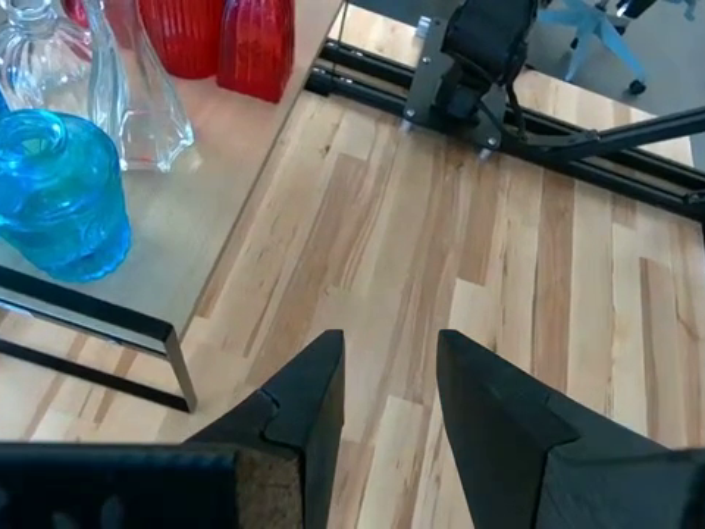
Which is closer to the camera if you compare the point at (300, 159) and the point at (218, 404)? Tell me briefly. Closer: the point at (218, 404)
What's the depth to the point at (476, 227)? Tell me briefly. Depth: 55.0 centimeters.
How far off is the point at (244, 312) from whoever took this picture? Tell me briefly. That's 44.8 centimeters.
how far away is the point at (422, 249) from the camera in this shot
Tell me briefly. Roughly 52.1 centimeters.
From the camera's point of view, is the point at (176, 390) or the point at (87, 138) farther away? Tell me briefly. The point at (176, 390), by depth.
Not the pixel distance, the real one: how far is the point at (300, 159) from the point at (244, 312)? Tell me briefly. Roughly 19.7 centimeters.
